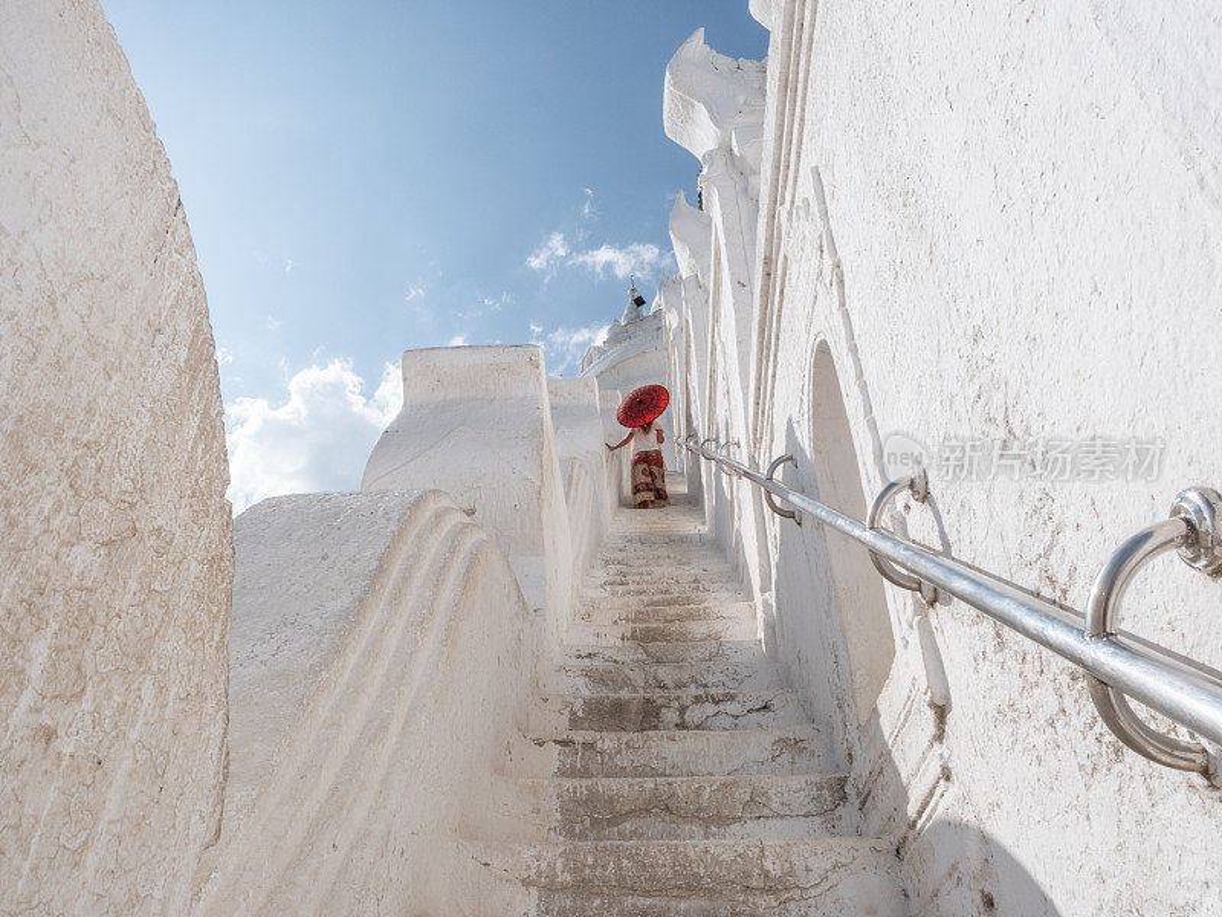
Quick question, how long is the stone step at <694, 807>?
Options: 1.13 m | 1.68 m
1.13 m
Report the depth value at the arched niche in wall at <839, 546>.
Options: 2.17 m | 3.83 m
3.83 m
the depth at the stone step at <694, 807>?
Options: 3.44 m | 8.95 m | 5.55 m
3.44 m
